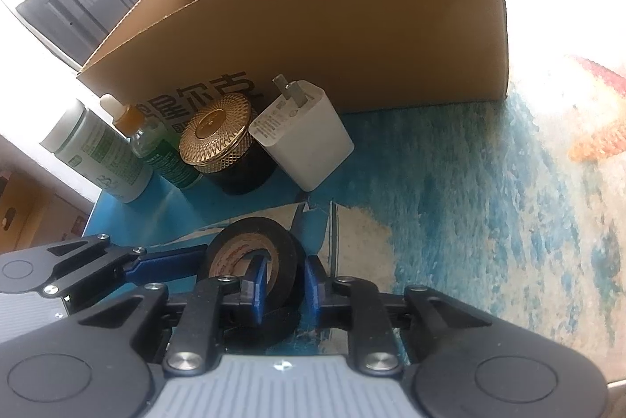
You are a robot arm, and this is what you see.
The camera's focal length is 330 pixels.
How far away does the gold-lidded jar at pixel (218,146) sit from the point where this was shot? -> About 21.1 cm.
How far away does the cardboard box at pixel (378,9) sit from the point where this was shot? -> About 14.4 cm.
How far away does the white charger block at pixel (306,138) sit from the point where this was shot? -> About 18.7 cm.
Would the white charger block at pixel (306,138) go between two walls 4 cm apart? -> no
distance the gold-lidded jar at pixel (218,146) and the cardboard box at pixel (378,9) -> Just about 12.8 cm.
